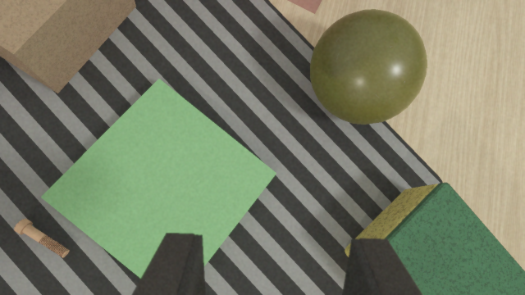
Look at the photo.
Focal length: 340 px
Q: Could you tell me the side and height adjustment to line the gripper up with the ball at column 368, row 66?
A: 5.0 cm to the right, 3.2 cm up
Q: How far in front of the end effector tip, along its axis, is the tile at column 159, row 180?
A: 10.4 cm
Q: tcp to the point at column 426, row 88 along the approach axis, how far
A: 18.0 cm
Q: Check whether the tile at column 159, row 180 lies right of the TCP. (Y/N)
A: N
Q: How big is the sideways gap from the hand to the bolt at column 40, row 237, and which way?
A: 12.2 cm to the left
